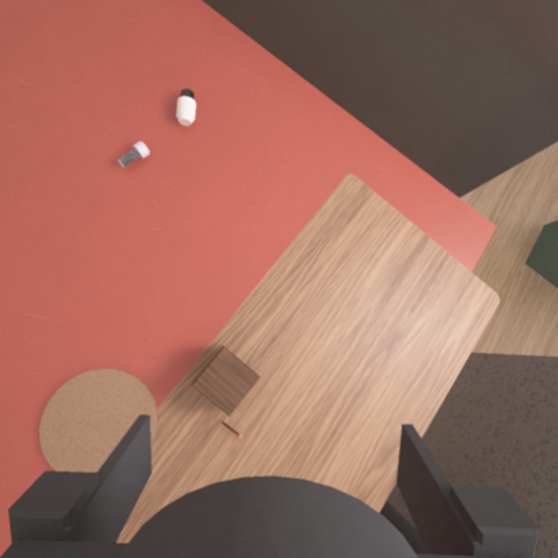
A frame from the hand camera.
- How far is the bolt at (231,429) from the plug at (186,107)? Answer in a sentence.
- The vector from the bolt at (231,429) to the plug at (186,107) has a length of 34.8 cm.
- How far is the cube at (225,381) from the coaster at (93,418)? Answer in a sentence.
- The vector from the cube at (225,381) to the coaster at (93,418) has a length of 13.4 cm.
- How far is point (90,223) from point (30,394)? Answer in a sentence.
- The vector from point (90,223) to point (30,394) has a length of 17.4 cm.
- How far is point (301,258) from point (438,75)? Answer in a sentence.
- The vector from point (301,258) to point (438,75) has a length of 35.7 cm.
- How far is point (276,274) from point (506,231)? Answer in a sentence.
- The vector from point (276,274) to point (506,231) has a length of 139.6 cm.
